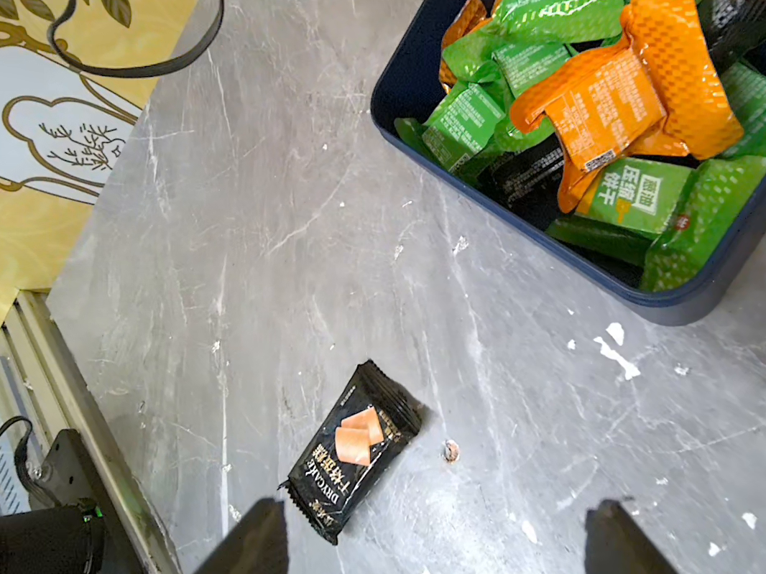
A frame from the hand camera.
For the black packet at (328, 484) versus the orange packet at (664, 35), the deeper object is the black packet.
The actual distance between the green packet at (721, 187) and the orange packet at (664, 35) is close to 6 centimetres.
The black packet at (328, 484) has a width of 4 centimetres.
